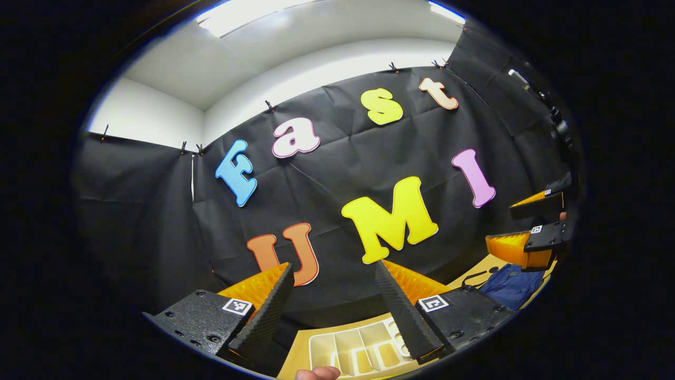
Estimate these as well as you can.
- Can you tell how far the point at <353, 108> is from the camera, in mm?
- 689 mm
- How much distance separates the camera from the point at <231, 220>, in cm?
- 63.2 cm
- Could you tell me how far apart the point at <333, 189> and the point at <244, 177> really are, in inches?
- 15.7 in
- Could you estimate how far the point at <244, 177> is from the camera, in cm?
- 66.1 cm
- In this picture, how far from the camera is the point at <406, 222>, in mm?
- 578 mm
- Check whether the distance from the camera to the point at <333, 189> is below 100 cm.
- yes
